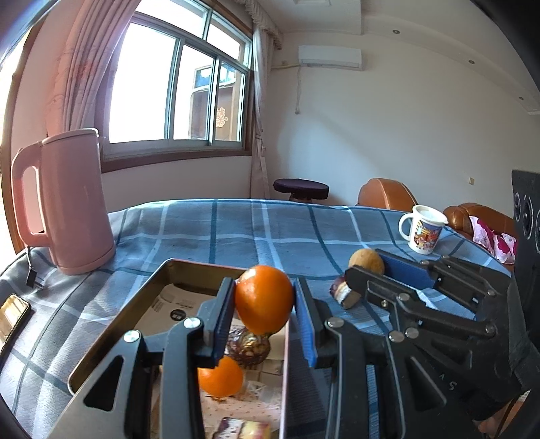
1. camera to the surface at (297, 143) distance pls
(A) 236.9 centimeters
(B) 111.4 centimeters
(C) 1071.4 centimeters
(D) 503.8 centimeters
A
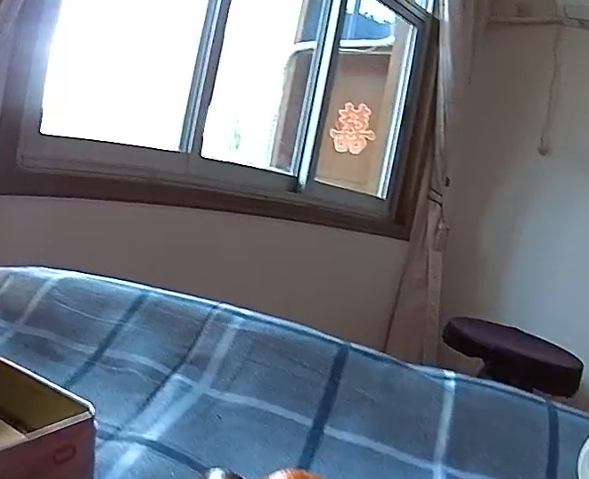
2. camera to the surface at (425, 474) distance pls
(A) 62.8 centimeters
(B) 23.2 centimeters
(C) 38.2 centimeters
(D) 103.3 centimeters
C
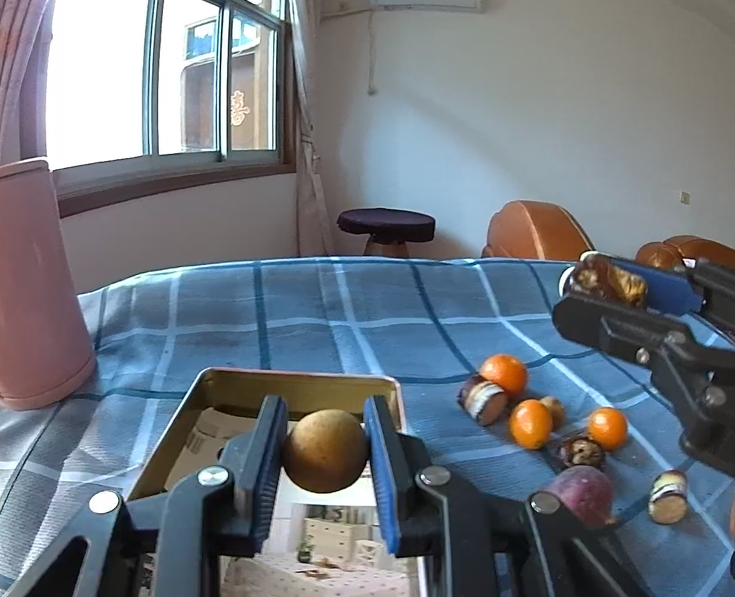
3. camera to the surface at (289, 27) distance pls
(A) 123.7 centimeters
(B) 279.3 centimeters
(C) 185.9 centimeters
C
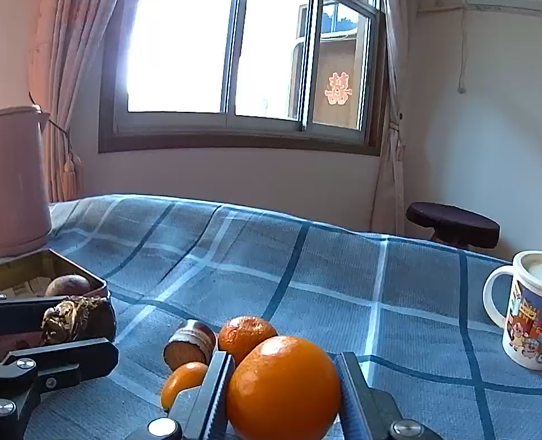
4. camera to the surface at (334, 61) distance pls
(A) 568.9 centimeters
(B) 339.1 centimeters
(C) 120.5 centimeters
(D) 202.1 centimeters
D
